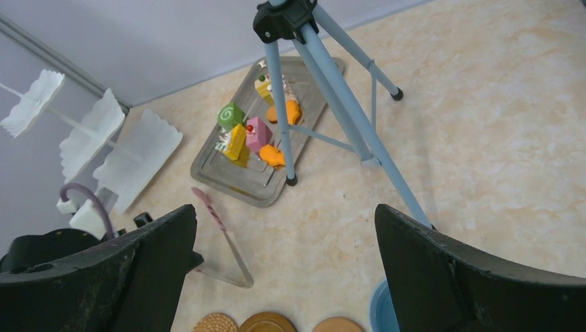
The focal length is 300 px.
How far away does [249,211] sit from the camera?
0.556 m

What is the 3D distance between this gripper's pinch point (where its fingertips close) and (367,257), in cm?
31.1

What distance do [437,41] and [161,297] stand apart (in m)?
0.601

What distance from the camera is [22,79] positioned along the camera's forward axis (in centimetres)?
77.2

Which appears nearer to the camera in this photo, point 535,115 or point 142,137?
point 535,115

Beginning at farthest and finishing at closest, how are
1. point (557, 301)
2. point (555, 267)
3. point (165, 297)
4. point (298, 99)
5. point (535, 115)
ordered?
1. point (298, 99)
2. point (535, 115)
3. point (555, 267)
4. point (165, 297)
5. point (557, 301)

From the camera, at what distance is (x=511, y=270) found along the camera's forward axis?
7.1 centimetres

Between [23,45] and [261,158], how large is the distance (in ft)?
2.448

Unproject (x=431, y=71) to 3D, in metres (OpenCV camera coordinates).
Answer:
(0.240, -0.167, 0.515)

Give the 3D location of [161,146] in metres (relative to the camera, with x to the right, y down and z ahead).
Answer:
(-0.343, -0.055, 0.773)

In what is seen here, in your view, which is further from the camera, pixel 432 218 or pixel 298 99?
pixel 298 99

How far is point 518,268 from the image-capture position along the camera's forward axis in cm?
7.5

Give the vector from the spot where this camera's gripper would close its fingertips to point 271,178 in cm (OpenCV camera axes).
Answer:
(-3.8, -0.2, 41.8)

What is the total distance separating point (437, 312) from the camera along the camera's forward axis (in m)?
0.088

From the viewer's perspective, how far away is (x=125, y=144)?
860mm

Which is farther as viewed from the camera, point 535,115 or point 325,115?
point 325,115

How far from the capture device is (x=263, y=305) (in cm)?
45.8

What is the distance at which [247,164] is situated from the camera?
2.006 ft

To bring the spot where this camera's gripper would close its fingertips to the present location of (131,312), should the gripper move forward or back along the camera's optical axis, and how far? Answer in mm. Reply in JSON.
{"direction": "back", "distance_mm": 62}

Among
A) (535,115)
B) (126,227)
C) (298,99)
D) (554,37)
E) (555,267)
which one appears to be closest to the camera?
(555,267)

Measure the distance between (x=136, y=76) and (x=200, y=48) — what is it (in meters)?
0.255

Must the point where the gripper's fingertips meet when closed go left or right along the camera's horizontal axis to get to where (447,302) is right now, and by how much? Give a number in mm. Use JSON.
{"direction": "right", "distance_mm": 47}

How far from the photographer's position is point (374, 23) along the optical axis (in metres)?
0.638

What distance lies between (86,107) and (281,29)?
911 millimetres

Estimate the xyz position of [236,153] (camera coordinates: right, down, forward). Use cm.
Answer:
(-11.8, -3.1, 62.2)

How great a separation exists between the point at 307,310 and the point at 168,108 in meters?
0.692

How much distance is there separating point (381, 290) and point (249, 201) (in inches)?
12.21
